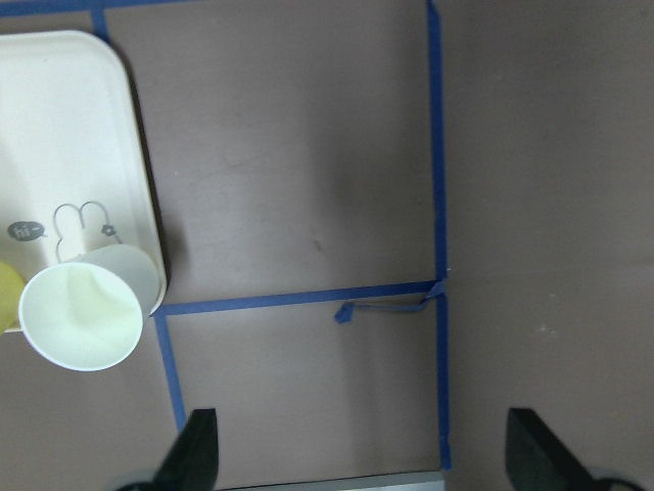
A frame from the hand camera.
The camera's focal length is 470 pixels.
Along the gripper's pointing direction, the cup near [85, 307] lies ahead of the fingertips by 8.0 in.
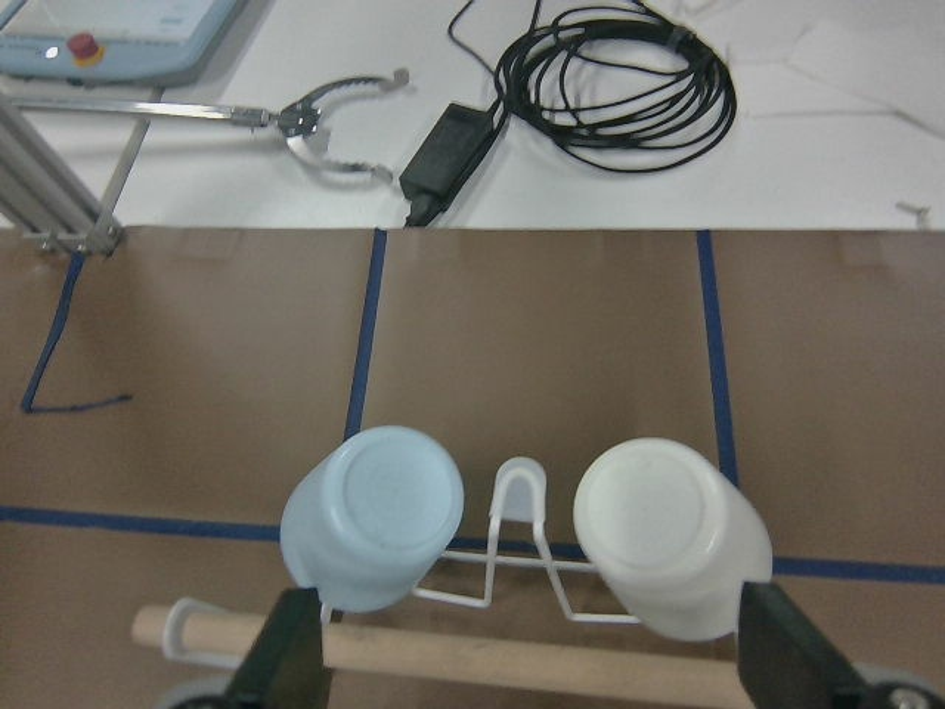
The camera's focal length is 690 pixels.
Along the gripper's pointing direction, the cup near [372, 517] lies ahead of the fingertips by 4.4 in.
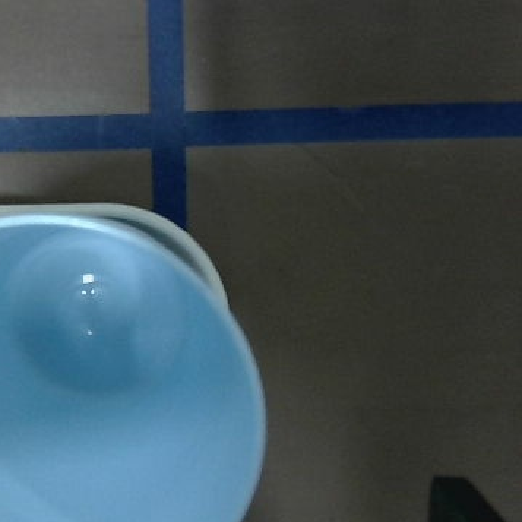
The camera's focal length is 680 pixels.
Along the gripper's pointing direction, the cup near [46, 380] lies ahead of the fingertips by 1.5 in.
